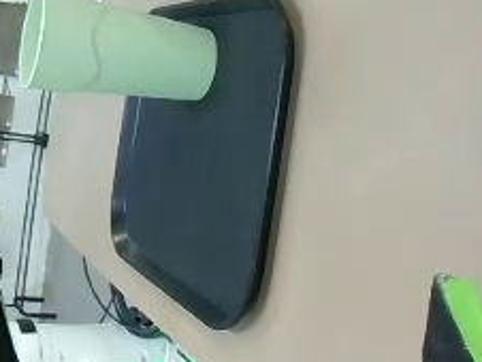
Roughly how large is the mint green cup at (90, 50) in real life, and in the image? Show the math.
True size ≈ 17.2 cm
Edges: (21, 35), (213, 77)
Size in the image = √((213 − 21)² + (77 − 35)²) = 197 px
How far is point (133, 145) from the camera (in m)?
0.815
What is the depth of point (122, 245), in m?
0.790
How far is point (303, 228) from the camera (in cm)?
50.8
